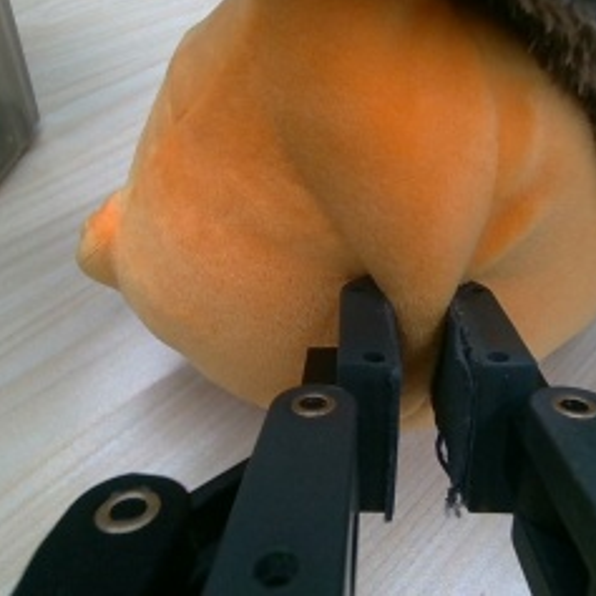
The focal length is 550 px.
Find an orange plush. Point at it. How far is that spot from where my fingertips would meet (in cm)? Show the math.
Where the fingertips would meet: at (411, 330), depth ≈ 11.4 cm
Orange plush: at (365, 144), depth ≈ 9.8 cm
Forward = object depth − fingertip depth = 9.8 − 11.4 = -1.6 cm
Right of the fingertips ≈ -0.9 cm
Down from the fingertips ≈ -3.4 cm
Distance = √(forward² + right² + down²) = √((-1.6)² + (-0.9)² + (-3.4)²) = 3.9 cm
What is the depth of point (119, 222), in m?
0.12
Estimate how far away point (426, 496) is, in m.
0.16
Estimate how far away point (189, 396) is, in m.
0.17
